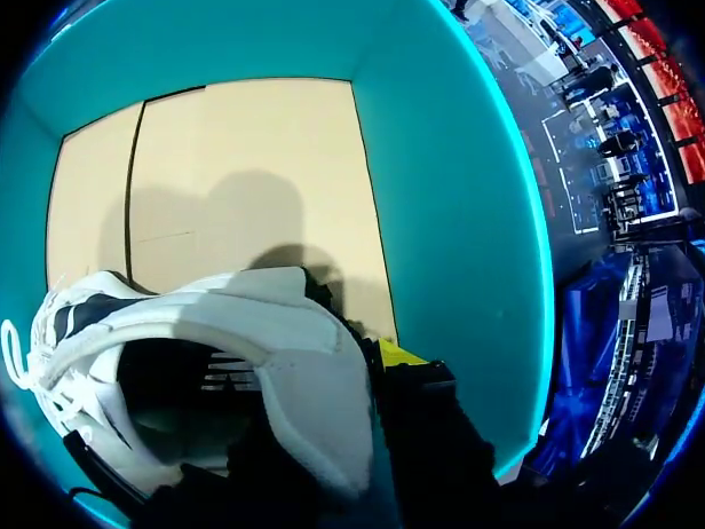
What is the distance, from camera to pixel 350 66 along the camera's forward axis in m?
0.17

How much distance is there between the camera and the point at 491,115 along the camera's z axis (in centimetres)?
7.5

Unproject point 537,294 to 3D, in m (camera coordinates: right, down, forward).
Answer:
(0.071, 0.013, 0.073)

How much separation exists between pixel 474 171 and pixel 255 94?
0.635 feet

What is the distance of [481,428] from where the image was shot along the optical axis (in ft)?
0.34

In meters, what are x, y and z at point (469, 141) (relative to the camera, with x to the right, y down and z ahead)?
(0.053, -0.056, 0.091)

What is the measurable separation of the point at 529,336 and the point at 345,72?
0.25m

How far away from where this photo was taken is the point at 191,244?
0.15 m

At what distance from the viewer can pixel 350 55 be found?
0.16 metres

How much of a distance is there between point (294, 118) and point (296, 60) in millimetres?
58

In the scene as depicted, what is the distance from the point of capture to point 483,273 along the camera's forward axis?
0.10 meters

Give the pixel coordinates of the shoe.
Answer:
(299, 322)

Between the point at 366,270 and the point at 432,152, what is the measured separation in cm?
10.5

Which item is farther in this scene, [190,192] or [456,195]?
[190,192]

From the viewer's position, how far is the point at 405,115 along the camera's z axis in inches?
5.13

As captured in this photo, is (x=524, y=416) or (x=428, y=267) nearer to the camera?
(x=524, y=416)

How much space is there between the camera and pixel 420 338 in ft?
0.53

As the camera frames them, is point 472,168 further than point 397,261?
No
